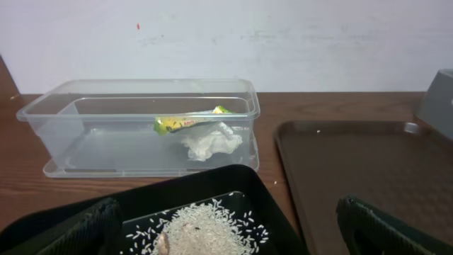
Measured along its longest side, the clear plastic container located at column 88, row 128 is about 30.1 centimetres.
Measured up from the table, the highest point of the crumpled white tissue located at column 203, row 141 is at 7.2 centimetres.
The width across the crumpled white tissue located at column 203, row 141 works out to 7.2 centimetres.
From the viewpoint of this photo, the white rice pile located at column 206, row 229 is 26.3 centimetres away.
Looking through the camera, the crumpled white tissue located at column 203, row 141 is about 33.9 centimetres away.
